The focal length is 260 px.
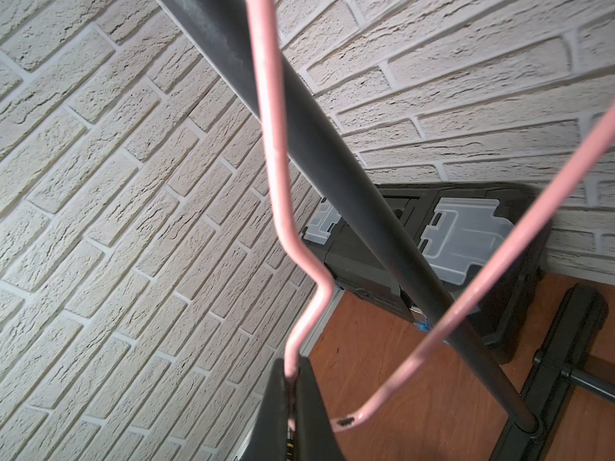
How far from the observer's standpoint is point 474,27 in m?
0.271

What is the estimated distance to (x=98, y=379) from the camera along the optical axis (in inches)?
19.00

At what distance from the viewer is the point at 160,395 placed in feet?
1.815

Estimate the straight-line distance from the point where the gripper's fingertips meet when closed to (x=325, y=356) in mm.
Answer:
572

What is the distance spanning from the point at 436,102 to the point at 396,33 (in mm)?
101

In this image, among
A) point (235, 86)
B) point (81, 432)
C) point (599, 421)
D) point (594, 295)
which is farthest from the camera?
point (81, 432)

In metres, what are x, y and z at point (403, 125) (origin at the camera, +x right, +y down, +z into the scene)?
(0.153, -0.159, 0.424)

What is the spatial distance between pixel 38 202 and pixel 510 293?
2.374ft

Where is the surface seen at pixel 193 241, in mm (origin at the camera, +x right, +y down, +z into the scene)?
(-250, 21, 549)

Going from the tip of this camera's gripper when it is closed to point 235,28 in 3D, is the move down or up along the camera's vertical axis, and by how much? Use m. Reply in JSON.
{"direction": "up", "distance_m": 0.113}

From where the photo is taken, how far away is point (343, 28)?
34.9 cm

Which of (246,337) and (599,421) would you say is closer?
(599,421)

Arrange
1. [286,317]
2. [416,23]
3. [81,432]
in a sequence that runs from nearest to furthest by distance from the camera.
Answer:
[416,23] < [81,432] < [286,317]

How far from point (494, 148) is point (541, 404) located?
0.309 meters

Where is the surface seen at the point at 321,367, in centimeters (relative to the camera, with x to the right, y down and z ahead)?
(3.1, 29.7, 60.7)

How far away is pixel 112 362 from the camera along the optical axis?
49.0cm

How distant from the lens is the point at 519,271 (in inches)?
14.60

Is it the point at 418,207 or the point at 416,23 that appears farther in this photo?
the point at 418,207

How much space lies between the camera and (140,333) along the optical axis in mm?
513

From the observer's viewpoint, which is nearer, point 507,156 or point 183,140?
point 507,156

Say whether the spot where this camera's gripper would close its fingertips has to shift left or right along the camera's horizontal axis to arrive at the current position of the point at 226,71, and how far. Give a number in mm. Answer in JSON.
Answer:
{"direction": "left", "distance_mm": 25}

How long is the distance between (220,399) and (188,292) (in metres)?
0.279

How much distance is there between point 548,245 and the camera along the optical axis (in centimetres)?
42.3

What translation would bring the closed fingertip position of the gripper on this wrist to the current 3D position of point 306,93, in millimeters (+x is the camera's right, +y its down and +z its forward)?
(4, -101, 10)

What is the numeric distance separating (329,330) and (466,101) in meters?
0.517

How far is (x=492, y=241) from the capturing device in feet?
1.124

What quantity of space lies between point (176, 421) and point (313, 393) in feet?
2.259
